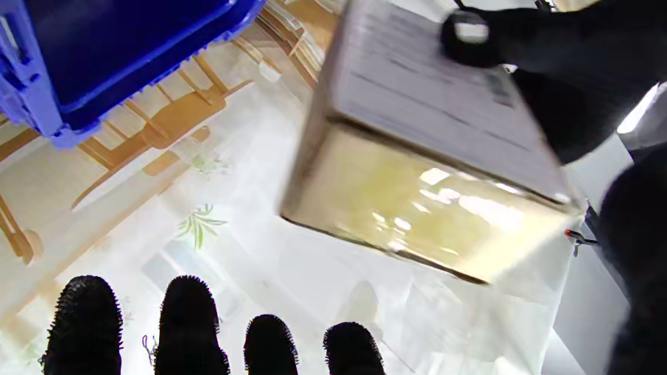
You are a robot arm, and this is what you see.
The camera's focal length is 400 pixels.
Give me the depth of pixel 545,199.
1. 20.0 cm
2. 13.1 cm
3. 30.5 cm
2.
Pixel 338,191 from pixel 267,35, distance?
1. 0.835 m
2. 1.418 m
1.
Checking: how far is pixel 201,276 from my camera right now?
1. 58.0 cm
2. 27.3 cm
1.
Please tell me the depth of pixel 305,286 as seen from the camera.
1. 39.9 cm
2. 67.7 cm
2.
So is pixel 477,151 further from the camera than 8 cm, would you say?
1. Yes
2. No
1.
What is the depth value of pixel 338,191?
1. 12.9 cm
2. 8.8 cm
1.
